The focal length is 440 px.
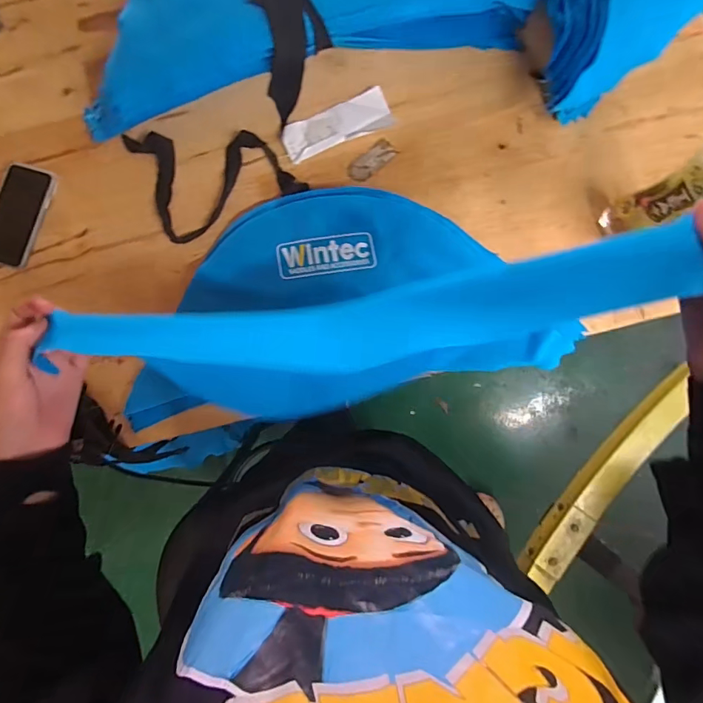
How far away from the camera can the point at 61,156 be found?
580 mm

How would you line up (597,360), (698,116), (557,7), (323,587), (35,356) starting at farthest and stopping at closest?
(597,360) → (698,116) → (557,7) → (35,356) → (323,587)

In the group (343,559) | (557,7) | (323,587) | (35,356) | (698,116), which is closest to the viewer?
(323,587)

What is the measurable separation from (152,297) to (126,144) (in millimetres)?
221

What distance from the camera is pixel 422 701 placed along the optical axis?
0.21 m

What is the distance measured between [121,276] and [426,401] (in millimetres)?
1012

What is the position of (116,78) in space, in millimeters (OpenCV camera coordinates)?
(-309, -359, 520)

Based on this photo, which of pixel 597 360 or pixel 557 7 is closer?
pixel 557 7

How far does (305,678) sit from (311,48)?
650mm

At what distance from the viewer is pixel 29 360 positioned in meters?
0.33

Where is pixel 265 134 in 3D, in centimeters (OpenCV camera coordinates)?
(-12.5, -31.5, 58.8)

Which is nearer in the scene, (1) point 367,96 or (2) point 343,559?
(2) point 343,559

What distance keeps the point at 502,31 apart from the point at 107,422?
74.9 centimetres

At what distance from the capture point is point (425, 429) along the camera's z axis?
4.630 ft

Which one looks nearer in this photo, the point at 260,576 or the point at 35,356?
the point at 260,576

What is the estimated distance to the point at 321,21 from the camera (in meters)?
0.52

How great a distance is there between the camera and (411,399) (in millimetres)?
1392

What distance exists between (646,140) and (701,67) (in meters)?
0.14

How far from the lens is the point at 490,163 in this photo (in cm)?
58.7

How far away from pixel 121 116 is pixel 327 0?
31.1cm

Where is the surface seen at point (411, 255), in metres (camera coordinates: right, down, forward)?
(0.075, -0.129, 0.560)

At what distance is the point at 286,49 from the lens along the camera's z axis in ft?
1.75

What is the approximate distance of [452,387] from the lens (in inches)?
55.02
